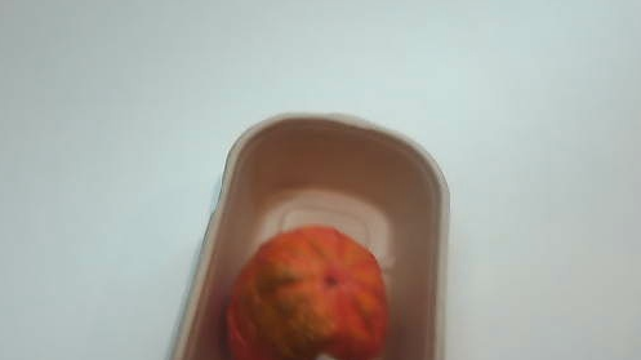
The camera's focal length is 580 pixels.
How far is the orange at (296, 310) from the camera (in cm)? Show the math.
True span ≈ 7.0 cm
Edges: (227, 336), (383, 279)
Span in the image = sqrt((383 - 227)^2 + (336 - 279)^2) = 166 px
Depth = focal length * true span / span in the image = 580 * 7.0 / 166 = 24.5 cm
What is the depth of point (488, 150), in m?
0.372
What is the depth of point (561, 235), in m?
0.353
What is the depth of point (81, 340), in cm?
27.6
